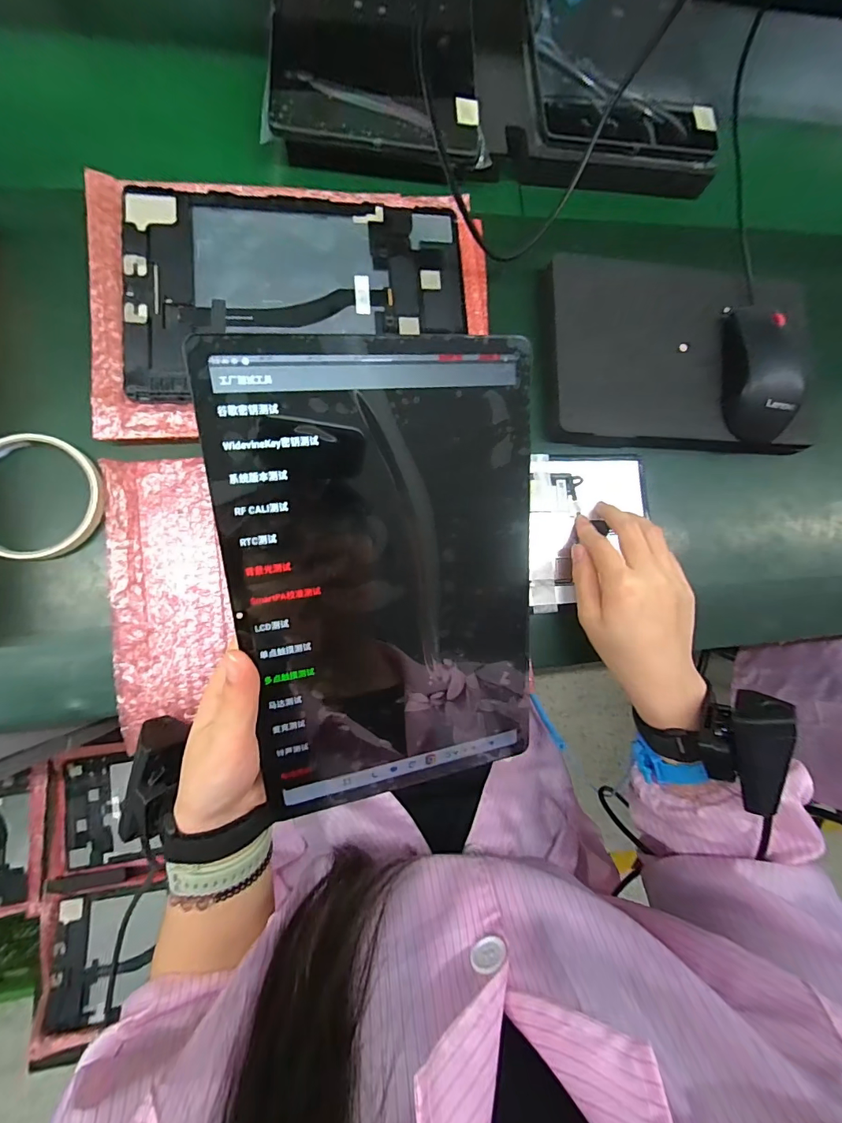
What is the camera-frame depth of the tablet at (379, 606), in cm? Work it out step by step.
Opposite edges: (357, 334), (357, 800)
True size across the line of sight ≈ 25.2 cm
Apparent size = 800 - 334 = 466 px
Focal length ≈ 440 px
Depth = focal length · true size / apparent size = 440 · 25.2 / 466 = 23.8 cm
